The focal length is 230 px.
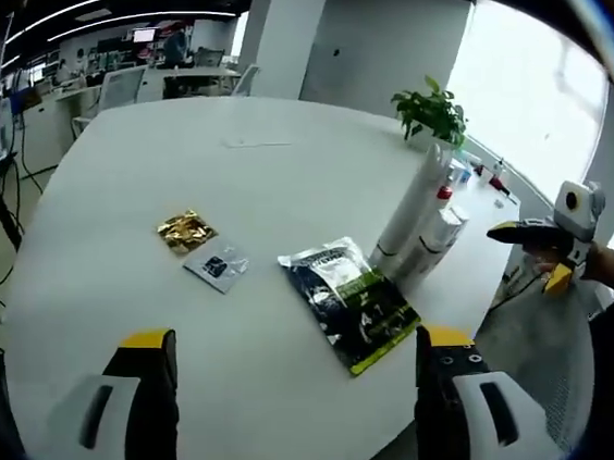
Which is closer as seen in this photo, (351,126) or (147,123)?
(147,123)

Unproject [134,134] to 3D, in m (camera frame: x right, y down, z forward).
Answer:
(-0.462, -0.258, 0.451)

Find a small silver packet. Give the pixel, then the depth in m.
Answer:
(218, 266), 0.246 m

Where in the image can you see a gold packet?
(185,230)

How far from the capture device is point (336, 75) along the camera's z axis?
2.865 meters

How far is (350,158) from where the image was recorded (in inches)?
23.24

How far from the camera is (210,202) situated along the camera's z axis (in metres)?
0.324

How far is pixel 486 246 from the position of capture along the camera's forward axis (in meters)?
0.449

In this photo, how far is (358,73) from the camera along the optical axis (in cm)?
259.3

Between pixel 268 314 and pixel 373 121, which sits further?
pixel 373 121

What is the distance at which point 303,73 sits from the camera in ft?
8.462

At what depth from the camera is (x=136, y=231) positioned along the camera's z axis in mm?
247

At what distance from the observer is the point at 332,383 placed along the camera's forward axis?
0.179 metres

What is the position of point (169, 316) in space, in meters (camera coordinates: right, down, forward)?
(-0.134, 0.087, 0.186)

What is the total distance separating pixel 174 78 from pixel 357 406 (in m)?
2.768

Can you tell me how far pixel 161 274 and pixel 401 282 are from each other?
0.286m

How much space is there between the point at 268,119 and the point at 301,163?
331mm

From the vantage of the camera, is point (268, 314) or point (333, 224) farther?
point (333, 224)

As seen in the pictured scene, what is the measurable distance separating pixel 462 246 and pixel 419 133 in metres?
0.689
